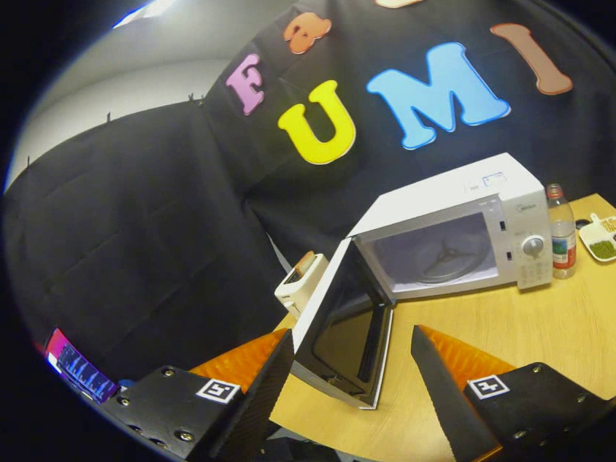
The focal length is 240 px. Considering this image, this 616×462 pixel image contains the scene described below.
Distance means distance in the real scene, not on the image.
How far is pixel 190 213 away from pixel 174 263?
0.854ft

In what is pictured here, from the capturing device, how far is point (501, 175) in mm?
342

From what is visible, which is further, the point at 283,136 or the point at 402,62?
the point at 283,136

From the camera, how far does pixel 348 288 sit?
0.403 meters

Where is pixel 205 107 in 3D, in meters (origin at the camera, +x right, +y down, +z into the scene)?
(-0.650, -0.827, 1.149)

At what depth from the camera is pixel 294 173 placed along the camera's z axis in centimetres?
96.7

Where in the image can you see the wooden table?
[579, 330]

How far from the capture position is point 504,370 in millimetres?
59

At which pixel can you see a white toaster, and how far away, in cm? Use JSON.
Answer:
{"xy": [301, 281], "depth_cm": 67.6}

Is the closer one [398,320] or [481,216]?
[481,216]

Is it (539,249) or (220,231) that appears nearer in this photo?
(539,249)

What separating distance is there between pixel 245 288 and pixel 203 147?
833mm

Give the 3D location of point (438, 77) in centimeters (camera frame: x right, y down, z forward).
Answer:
(32.8, -50.2, 45.4)

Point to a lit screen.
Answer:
(77, 371)

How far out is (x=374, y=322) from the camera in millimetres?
429

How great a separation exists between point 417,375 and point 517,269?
29.3 centimetres

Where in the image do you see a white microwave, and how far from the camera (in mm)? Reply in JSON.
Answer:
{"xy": [463, 225], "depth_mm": 389}

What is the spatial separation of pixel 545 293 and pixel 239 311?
1120mm

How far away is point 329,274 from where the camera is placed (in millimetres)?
386

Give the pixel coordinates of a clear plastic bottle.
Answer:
(562,232)

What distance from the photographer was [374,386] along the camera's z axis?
330 millimetres

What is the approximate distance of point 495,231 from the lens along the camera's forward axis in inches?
12.64
